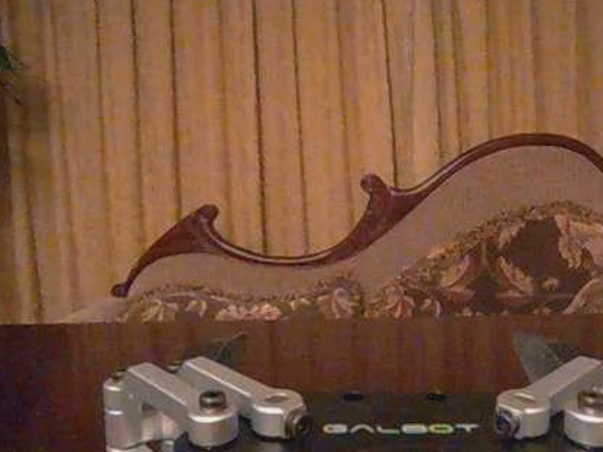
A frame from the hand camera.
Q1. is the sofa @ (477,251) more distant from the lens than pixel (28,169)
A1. no

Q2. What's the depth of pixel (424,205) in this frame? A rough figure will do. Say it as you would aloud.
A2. one hundred seventy-nine centimetres

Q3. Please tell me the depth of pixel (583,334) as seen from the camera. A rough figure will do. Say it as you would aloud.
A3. fifty-six centimetres

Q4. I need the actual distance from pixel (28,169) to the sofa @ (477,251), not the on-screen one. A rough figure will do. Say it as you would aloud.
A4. two hundred centimetres

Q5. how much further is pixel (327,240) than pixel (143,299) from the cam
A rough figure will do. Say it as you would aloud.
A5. seventy centimetres

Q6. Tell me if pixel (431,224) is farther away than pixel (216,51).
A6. no

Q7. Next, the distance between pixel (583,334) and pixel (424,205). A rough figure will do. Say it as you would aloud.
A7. one hundred twenty-five centimetres

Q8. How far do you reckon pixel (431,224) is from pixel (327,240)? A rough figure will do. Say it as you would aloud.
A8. seventy-two centimetres

